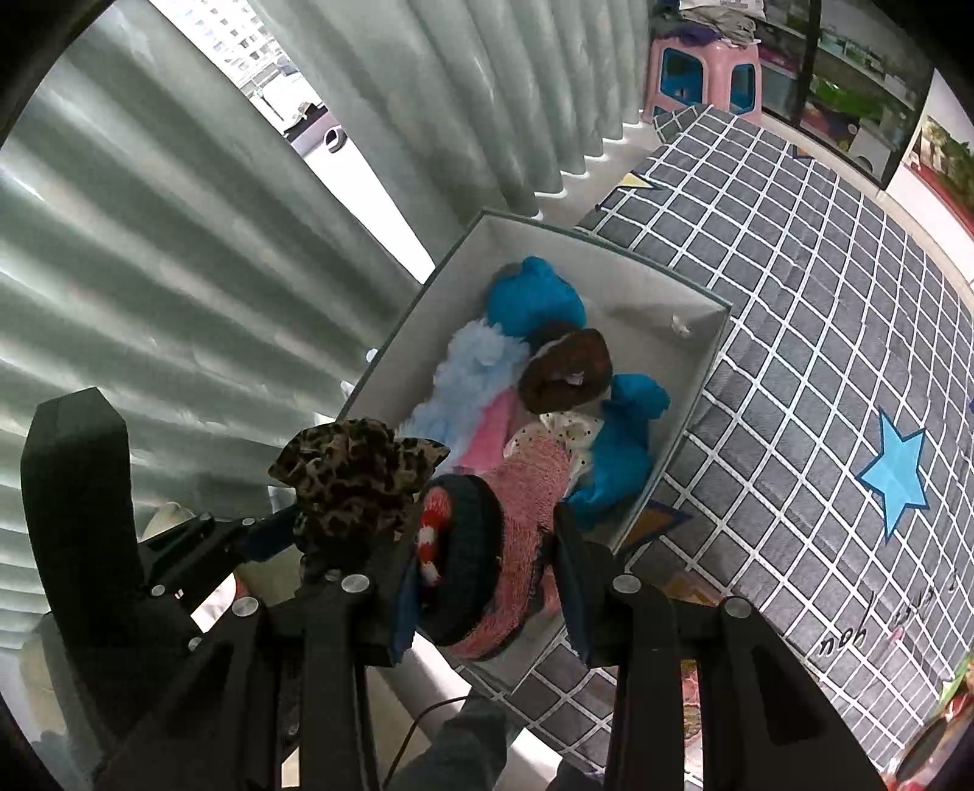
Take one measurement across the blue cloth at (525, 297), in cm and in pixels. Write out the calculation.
Actual size ≈ 7.1 cm
Endpoints: (488, 305), (573, 289)
Size in pixels = √((573 - 488)² + (305 - 289)²) = 86 px
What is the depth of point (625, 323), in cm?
30.0
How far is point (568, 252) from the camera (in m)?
0.261
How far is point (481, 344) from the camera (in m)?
0.253
